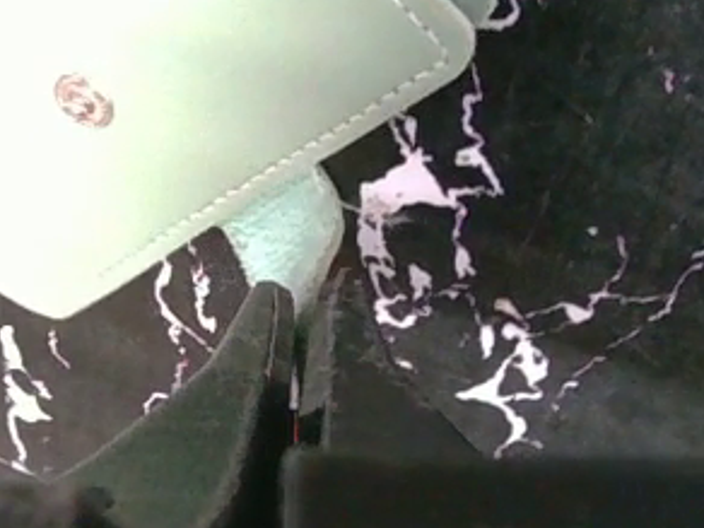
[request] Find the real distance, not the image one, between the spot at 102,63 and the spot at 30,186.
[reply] 1.1 in
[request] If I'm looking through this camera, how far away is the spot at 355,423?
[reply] 3.6 in
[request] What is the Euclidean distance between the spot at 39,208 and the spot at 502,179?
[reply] 2.8 in
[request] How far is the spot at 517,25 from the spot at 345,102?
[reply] 1.0 in
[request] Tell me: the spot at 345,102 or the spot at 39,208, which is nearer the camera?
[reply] the spot at 345,102
